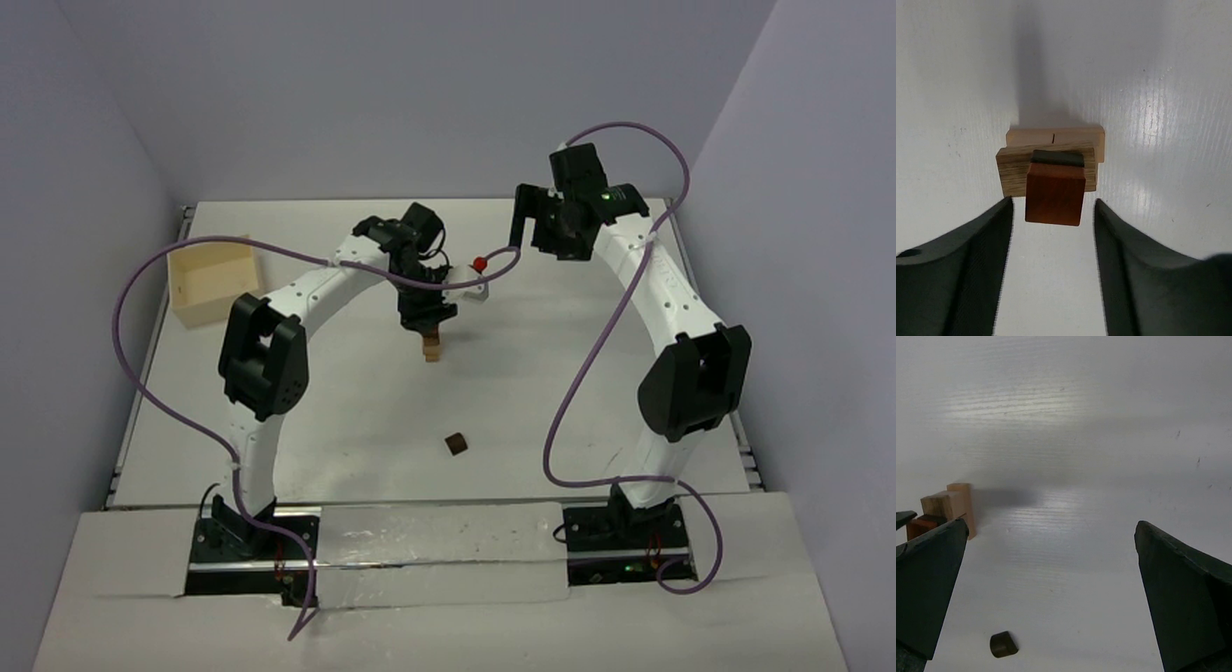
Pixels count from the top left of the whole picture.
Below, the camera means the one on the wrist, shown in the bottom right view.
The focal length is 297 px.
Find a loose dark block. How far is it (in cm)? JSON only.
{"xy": [1004, 643], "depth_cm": 42.2}
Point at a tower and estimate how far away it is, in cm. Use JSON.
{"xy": [949, 505], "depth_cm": 34.1}
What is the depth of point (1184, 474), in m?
0.319
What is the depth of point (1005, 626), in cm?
42.8
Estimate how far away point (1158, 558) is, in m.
0.114
